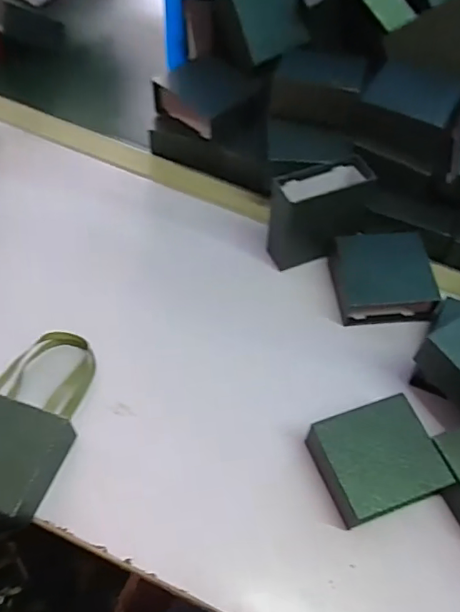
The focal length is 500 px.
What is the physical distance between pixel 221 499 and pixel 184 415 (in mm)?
106

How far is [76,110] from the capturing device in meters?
0.785

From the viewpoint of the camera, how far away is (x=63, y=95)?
0.780m

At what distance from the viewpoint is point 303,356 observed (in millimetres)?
568

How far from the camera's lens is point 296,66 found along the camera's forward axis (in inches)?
23.52

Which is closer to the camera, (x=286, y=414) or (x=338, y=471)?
(x=338, y=471)

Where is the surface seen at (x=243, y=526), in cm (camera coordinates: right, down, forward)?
(1.5, 25.2, 52.4)

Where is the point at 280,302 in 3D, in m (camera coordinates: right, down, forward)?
(0.056, 0.007, 0.576)

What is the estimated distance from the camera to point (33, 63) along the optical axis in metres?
0.768

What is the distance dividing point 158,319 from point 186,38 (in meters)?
0.343

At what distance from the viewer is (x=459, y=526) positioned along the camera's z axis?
392mm

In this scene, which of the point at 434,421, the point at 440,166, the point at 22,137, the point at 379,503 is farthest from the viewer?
the point at 22,137

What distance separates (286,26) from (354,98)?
0.171 m

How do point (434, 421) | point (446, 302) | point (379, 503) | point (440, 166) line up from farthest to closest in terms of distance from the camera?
point (440, 166) > point (446, 302) > point (434, 421) > point (379, 503)

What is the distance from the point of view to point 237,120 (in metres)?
0.611

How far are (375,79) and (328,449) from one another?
0.396 m

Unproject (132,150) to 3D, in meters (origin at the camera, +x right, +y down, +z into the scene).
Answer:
(-0.116, -0.170, 0.678)

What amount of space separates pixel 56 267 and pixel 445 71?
454 mm

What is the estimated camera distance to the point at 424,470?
39.0cm

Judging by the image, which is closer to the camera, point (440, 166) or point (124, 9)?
point (440, 166)

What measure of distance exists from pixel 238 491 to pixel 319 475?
151 mm

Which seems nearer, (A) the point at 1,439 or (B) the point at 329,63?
(A) the point at 1,439

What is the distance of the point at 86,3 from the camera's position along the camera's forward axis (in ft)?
2.814
